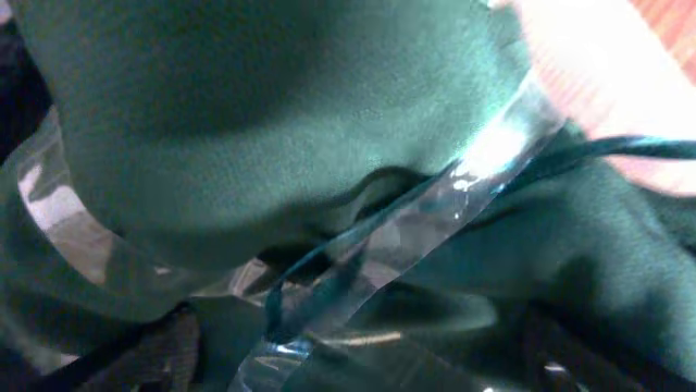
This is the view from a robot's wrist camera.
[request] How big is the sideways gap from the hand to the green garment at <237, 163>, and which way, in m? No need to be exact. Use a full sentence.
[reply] The left-right offset of the green garment at <237, 163> with respect to the end effector is 0.02 m left.
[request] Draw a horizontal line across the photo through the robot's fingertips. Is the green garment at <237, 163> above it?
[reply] Yes.
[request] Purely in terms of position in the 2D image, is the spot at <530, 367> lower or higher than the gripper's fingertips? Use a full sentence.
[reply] The spot at <530, 367> is lower in the 2D image.
